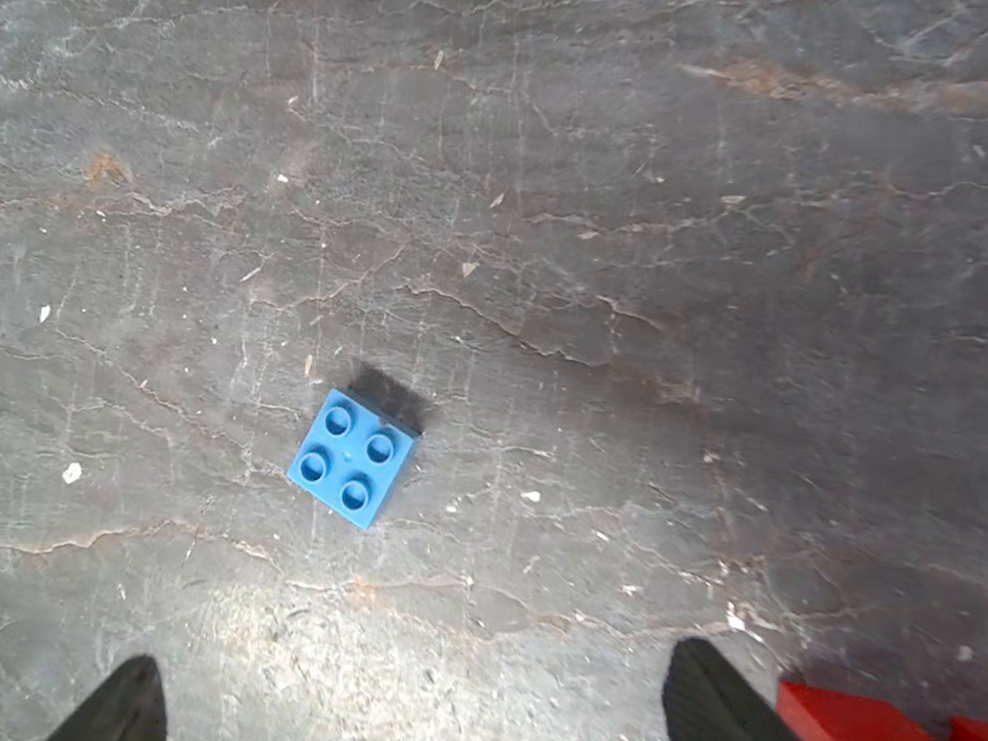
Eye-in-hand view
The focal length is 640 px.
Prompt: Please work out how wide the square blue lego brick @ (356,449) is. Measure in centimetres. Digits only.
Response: 3.2

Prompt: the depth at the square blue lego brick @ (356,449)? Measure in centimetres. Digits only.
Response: 21.1

